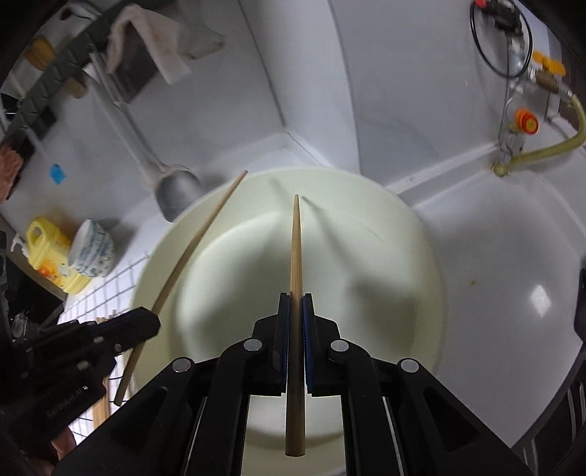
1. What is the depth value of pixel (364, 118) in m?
about 0.168 m
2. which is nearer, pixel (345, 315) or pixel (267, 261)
pixel (345, 315)
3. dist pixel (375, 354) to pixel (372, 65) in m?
about 0.237 m
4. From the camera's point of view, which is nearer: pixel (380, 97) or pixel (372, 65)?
pixel (372, 65)
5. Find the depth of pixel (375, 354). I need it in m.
about 0.161 m
